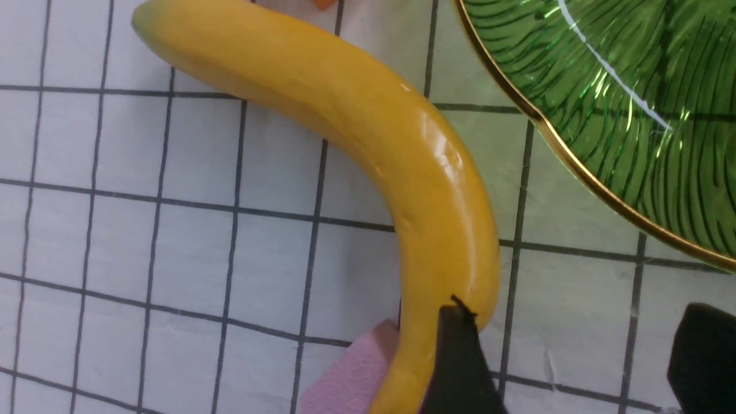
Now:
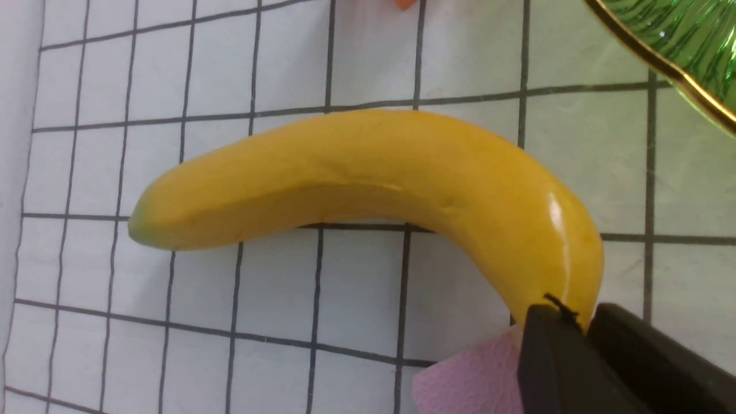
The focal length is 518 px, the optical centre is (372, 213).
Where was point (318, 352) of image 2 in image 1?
[229, 326]
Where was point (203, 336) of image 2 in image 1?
[117, 307]
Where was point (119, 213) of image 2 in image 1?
[33, 180]
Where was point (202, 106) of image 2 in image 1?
[121, 80]
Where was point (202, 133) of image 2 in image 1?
[121, 107]
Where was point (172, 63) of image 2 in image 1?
[91, 31]
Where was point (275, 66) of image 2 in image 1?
hidden
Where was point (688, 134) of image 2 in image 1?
[556, 157]
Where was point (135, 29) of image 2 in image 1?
out of view
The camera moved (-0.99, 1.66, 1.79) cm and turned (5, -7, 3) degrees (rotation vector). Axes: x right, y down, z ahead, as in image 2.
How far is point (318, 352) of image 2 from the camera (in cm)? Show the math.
In image 1: (229, 326)
Lens distortion: small
Without the rotation = (229, 326) rotated by (-5, 7, -3) degrees = (300, 377)
Disparity in y = 377 − 352 = 25 px
Pixels from centre = 377 − 213 = 164 px
Depth = (focal length × move down − pixels from centre × move ahead) ÷ disparity = (518 × 1.66 − 164 × 1.79) ÷ 25 = (859.88 − 293.56) ÷ 25 = 566.32 ÷ 25 = 22.7 cm
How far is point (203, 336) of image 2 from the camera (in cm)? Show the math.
In image 1: (117, 307)
Lens distortion: small
Without the rotation = (117, 307) rotated by (-5, 7, -3) degrees = (193, 360)
Disparity in y = 360 − 336 = 24 px
Pixels from centre = 360 − 213 = 147 px
Depth = (focal length × move down − pixels from centre × move ahead) ÷ disparity = (518 × 1.66 − 147 × 1.79) ÷ 24 = (859.88 − 263.13) ÷ 24 = 596.75 ÷ 24 = 24.9 cm
